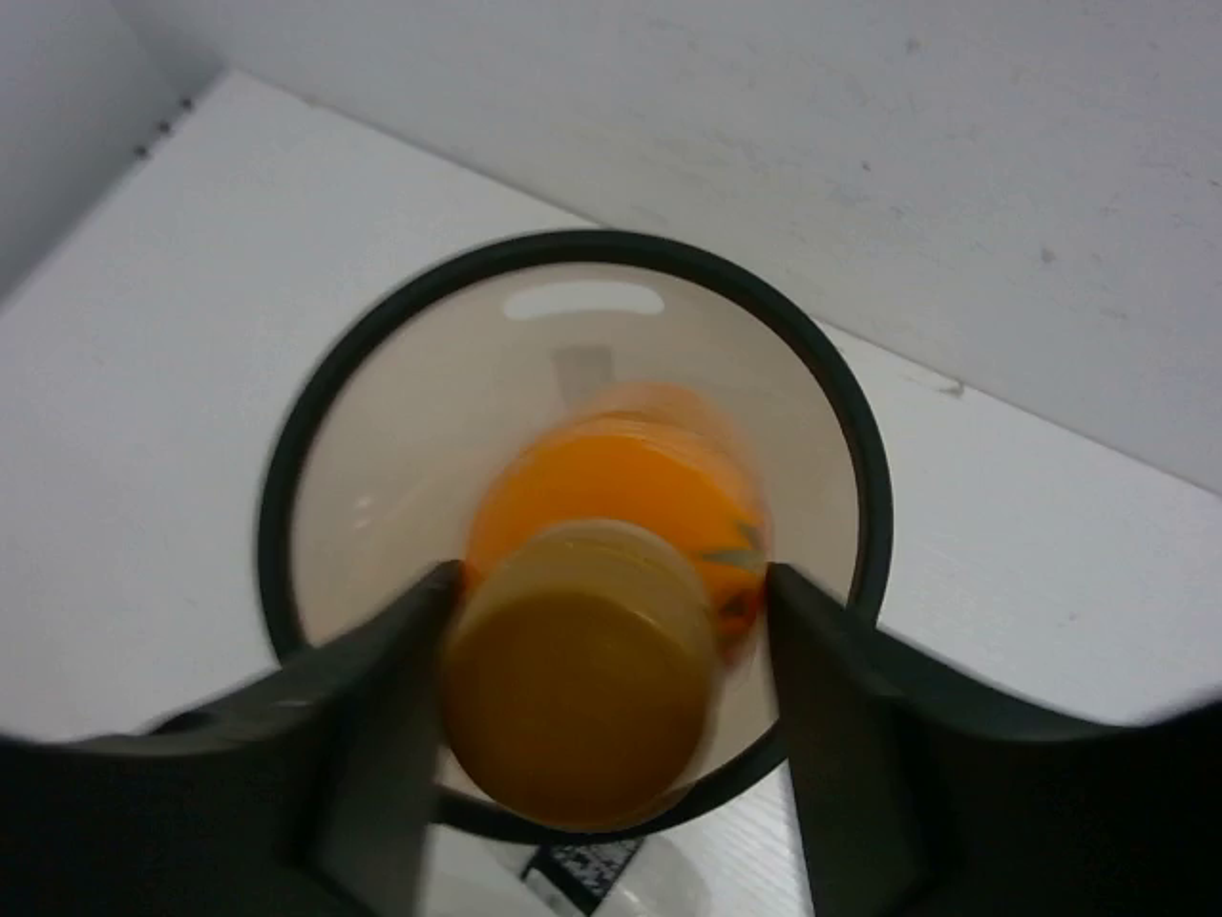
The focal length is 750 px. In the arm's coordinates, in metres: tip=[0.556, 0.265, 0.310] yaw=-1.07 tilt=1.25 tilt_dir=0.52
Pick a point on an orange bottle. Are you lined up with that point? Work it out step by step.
Orange bottle: pixel (611, 488)
Where the gripper would land if lowered vertically: (610, 581)
Gap right in the picture ≈ 0.001 m
Gap up in the picture ≈ 0.017 m
Picture right, in the arm's axes = (cos(yaw), sin(yaw)) = (cos(-1.07), sin(-1.07)) = (0.480, -0.877)
Picture up, in the arm's axes = (-sin(yaw), cos(yaw)) = (0.877, 0.480)
Move = gap right · picture right + gap up · picture up = 0.001 · (0.480, -0.877) + 0.017 · (0.877, 0.480) = (0.015, 0.007) m
Target = tip + move = (0.556, 0.265) + (0.015, 0.007) = (0.571, 0.272) m
Length of the move = √(0.015² + 0.007²) = 0.017 m
Lined up (within 0.02 m)? 0.017 < 0.02, so yes
